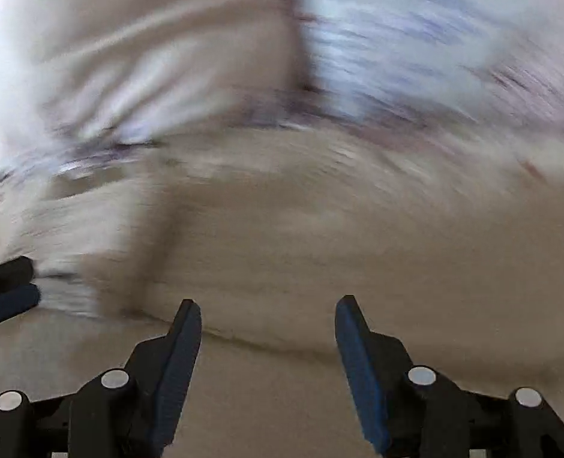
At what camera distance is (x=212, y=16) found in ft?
0.891

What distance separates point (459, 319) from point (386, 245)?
0.070 meters

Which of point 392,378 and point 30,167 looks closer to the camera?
point 392,378

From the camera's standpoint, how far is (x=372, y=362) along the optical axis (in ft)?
0.277

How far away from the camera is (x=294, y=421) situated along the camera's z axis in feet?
0.576

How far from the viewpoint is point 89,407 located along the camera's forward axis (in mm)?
63

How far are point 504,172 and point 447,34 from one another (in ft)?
0.399

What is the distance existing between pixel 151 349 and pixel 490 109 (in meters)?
0.331

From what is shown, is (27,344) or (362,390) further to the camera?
(27,344)

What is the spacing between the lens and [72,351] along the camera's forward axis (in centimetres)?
22.5

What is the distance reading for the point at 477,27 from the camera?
23.1cm

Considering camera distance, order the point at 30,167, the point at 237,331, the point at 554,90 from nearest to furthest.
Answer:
the point at 237,331, the point at 554,90, the point at 30,167

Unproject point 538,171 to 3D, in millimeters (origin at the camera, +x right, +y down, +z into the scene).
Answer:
(219, -46, 257)

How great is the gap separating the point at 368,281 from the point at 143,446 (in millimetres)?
182

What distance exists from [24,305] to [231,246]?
150 millimetres

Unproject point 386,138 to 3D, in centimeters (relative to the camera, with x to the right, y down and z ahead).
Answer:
(9.5, -8.1, 31.8)

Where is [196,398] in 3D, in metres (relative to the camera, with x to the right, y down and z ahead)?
(-0.048, 0.097, 0.192)

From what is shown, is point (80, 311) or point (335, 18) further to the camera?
point (335, 18)

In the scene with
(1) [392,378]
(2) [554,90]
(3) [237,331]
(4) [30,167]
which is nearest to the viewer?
(1) [392,378]

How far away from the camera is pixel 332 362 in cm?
19.4

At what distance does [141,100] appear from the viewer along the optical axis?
304 mm

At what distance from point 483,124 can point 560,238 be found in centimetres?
14.4

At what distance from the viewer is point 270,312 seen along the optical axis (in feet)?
0.733
